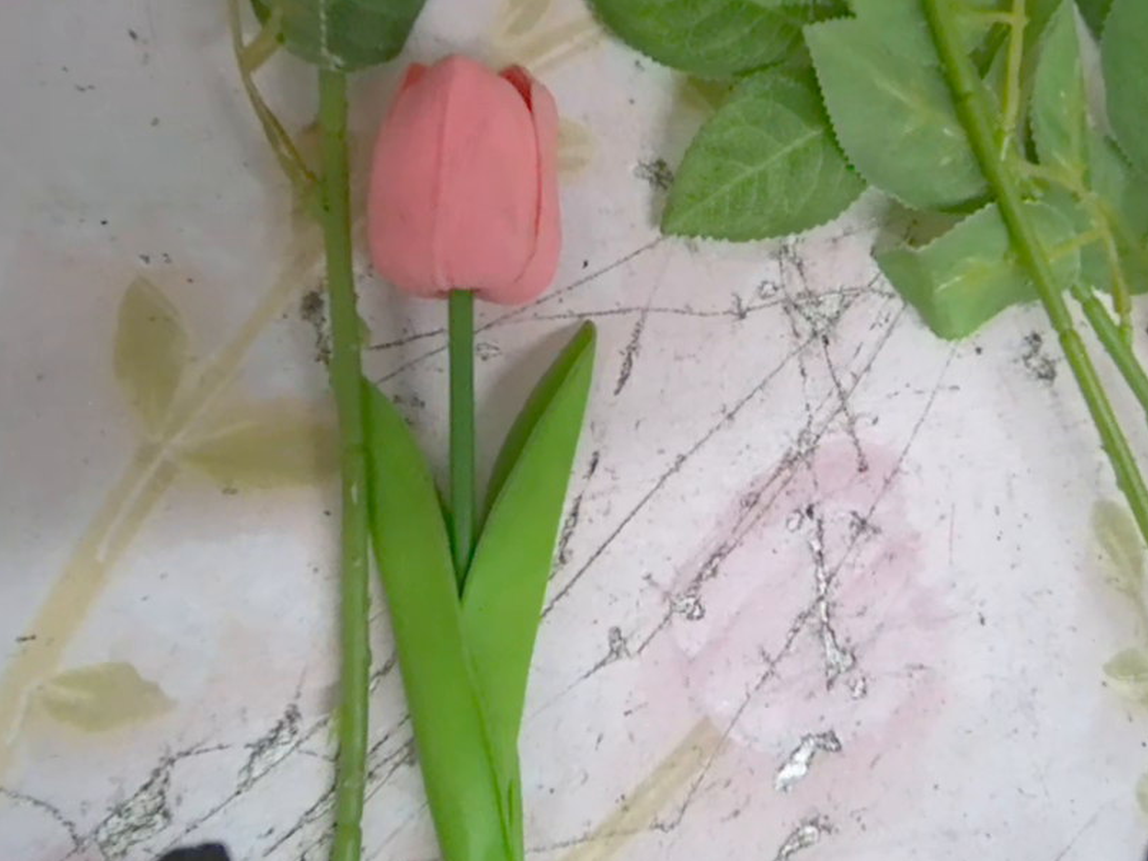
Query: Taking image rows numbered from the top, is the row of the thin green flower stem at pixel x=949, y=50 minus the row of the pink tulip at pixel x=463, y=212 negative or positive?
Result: negative
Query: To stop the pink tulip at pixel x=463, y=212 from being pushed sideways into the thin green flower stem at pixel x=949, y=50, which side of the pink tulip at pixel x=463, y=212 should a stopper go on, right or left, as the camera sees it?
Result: right
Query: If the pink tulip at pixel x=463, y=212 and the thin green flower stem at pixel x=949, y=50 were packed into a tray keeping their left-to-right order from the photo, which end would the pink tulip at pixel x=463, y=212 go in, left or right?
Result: left
